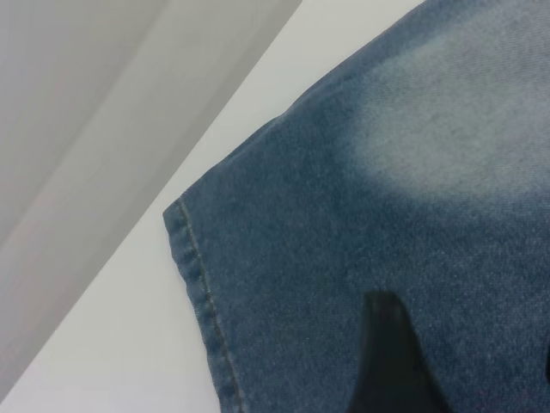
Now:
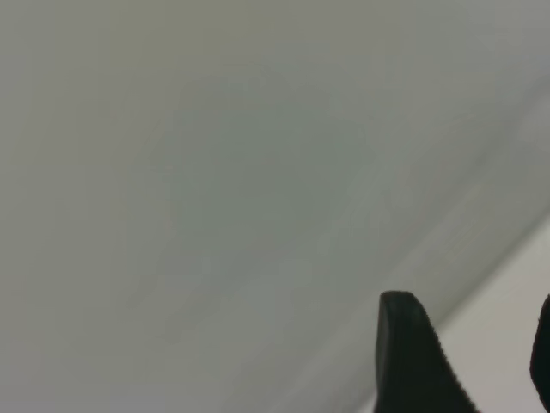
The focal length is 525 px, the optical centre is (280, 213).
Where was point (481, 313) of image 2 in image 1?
[209, 140]
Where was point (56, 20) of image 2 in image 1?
out of view
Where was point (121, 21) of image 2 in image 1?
out of view
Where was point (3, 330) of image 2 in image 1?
out of view
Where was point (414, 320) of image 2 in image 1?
on the gripper
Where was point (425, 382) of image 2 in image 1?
on the gripper
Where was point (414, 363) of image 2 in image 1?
on the gripper
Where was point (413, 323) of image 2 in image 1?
on the gripper
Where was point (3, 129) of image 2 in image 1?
out of view
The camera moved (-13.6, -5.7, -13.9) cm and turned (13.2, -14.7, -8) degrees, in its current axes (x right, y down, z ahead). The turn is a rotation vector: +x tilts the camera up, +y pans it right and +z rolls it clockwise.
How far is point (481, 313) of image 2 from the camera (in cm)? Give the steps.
In image 1: (209, 140)
Lens distortion: small
Corrected for the turn = (209, 140) rotated by (-13.2, 14.7, 8) degrees = (347, 262)
Disparity in x = 347 − 481 = -134 px
Pixels from centre = 347 − 280 = 67 px
Depth = (focal length × move right − pixels from centre × move ahead) / disparity = (525 × (-13.6) − 67 × (-13.9)) / (-134) = (-7140 − (-931.3)) / (-134) = -6208.7 / (-134) = 46.3 cm
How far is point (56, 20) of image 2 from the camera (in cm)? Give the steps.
In image 1: out of view, so can't triangulate
Depth ≈ 23.7 cm
